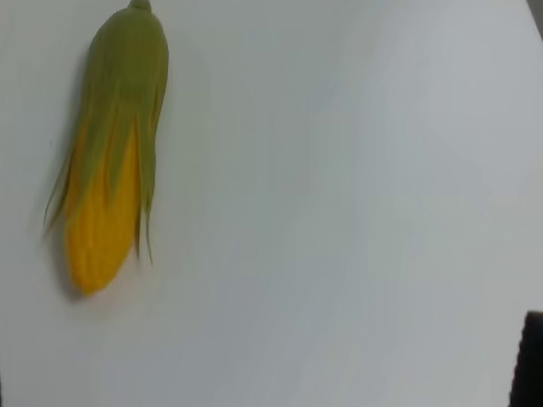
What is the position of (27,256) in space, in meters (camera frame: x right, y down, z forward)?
(-0.133, 0.029, 0.426)

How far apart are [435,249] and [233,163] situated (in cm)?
12.6

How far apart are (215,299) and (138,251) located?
52mm

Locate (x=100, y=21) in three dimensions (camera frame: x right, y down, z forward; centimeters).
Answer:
(-11.3, -12.1, 51.3)

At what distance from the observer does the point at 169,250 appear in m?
0.434

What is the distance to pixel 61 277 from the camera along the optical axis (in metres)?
0.422

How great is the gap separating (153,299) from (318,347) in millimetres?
91

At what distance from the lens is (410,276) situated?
1.426 ft

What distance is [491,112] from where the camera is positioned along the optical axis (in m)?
0.495

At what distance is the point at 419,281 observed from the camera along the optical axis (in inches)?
17.07

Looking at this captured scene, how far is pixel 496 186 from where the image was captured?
1.533 feet

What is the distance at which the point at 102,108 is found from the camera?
43.0cm

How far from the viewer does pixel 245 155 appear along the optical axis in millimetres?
469

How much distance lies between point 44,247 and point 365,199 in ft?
0.602

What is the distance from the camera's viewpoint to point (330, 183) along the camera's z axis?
0.462 m

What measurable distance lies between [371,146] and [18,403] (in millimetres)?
245

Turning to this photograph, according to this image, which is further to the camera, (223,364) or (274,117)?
(274,117)

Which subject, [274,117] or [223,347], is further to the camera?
[274,117]

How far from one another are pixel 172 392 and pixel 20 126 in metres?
0.188

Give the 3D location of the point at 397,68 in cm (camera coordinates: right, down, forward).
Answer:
(8.2, -8.8, 51.0)

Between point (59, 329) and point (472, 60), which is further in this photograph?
point (472, 60)
